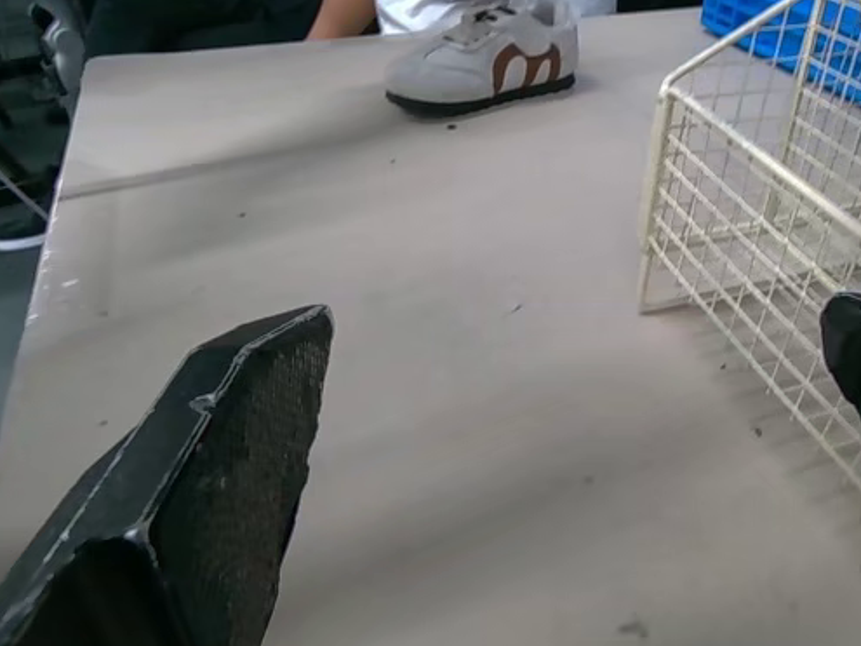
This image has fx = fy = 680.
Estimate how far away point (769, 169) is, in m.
0.221
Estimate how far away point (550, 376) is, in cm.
27.8
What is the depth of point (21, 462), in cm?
24.3
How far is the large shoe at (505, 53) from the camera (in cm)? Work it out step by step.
Physical span ≈ 14.8 cm
Edges: (387, 82), (576, 36)
Span in the image = √((576 − 387)² + (82 − 36)²) = 195 px
Distance from the camera = focal length × physical span ÷ span in the image = 680 × 14.8 ÷ 195 = 51.6 cm
